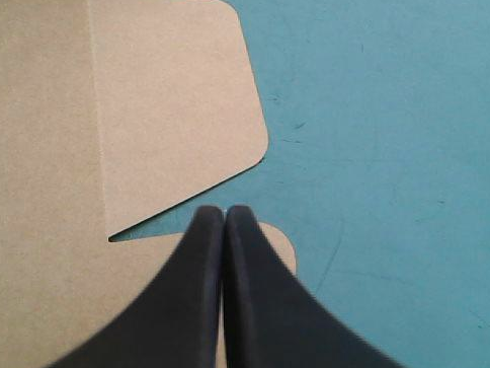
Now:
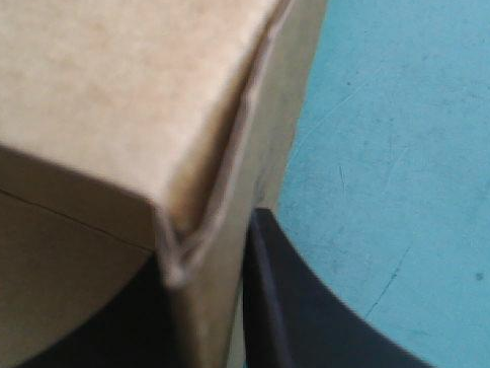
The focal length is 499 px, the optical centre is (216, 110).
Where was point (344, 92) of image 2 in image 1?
out of view
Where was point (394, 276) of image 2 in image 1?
out of view
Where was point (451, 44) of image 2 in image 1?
out of view
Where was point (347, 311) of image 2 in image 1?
on the gripper
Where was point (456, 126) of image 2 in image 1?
out of view
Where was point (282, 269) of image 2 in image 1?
on the gripper
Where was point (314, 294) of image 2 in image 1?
on the gripper
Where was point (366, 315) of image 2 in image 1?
out of view
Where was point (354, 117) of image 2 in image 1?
out of view
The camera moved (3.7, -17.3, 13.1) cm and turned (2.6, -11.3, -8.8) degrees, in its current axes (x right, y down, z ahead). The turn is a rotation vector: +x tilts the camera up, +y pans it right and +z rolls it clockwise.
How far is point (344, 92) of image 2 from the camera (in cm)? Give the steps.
In image 1: out of view, so can't triangulate
Depth ≈ 28.6 cm
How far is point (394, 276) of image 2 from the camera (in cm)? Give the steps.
In image 1: out of view, so can't triangulate
Depth ≈ 23.5 cm
